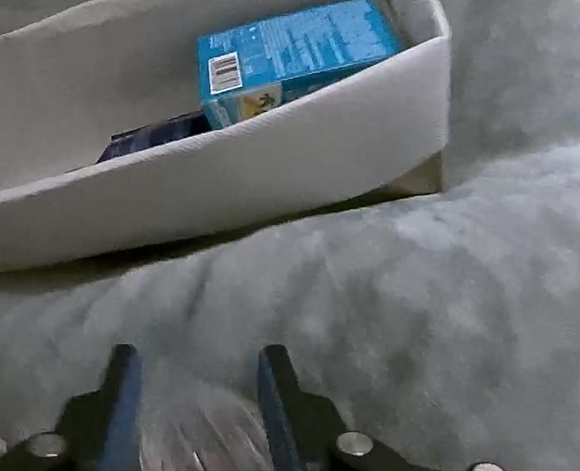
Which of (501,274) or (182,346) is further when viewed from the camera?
(182,346)

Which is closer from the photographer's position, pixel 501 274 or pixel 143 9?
pixel 501 274

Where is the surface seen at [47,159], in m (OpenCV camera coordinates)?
(-0.174, -0.057, 0.298)

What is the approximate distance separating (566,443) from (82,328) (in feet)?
0.52

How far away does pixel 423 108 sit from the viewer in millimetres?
187

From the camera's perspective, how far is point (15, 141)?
11.39 inches

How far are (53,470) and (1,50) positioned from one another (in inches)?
11.35

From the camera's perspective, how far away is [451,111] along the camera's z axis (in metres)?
0.24

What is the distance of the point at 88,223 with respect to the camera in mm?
193

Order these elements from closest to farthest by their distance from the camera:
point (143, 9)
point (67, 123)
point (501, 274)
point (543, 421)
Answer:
point (543, 421) → point (501, 274) → point (143, 9) → point (67, 123)

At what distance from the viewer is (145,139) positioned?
0.27 metres

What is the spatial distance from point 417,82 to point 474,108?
7.3 centimetres

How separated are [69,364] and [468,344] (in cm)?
13.2

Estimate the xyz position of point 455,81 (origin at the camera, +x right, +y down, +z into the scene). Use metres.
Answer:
(0.099, -0.087, 0.244)

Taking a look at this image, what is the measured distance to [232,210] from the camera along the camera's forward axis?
20.1 cm

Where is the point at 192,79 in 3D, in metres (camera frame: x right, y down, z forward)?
(-0.058, -0.098, 0.270)

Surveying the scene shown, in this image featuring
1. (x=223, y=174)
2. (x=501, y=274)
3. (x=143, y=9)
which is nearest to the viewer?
(x=501, y=274)

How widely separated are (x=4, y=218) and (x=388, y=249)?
6.46 inches

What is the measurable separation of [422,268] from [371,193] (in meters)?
0.10

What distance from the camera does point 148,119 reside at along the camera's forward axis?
0.29 metres

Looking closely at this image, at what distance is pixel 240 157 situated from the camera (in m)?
0.18

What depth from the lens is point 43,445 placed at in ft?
0.25

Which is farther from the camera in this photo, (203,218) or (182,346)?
(203,218)
